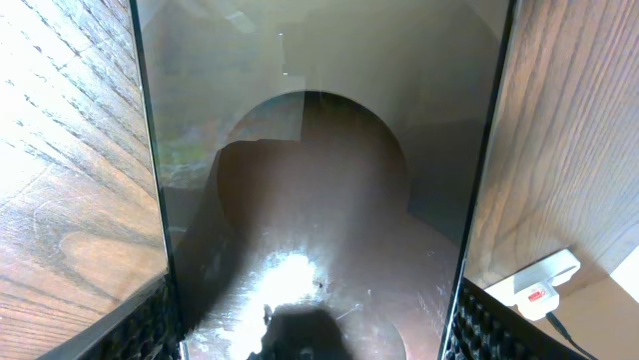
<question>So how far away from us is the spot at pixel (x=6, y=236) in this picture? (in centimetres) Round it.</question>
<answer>15</answer>
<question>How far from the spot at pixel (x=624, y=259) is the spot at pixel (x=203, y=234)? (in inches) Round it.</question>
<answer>37</answer>
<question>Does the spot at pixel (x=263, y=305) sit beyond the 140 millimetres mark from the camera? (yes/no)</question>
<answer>No.</answer>
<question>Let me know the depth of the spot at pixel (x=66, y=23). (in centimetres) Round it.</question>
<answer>10</answer>
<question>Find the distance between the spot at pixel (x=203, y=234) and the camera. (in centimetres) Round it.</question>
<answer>9</answer>
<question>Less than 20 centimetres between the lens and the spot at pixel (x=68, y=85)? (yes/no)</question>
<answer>Yes.</answer>
